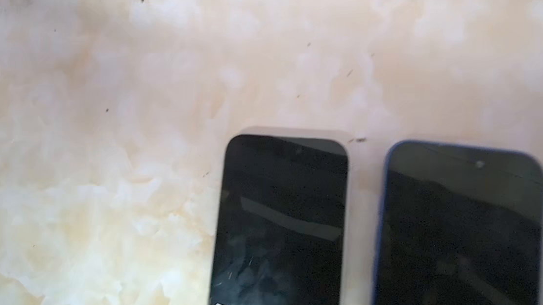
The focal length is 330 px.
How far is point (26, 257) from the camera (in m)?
0.212
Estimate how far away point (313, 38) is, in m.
0.196
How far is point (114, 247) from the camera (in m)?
0.201
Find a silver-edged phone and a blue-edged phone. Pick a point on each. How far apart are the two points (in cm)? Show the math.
Silver-edged phone: pixel (277, 281), depth ≈ 17.4 cm
Blue-edged phone: pixel (459, 256), depth ≈ 15.6 cm
Difference in the image plane ≈ 8.8 cm
Depth difference = 17.4 − 15.6 = 1.8 cm
Straight-line distance = √(difference in the image plane² + depth difference²) = √(8.8² + 1.8²) = 9.0 cm
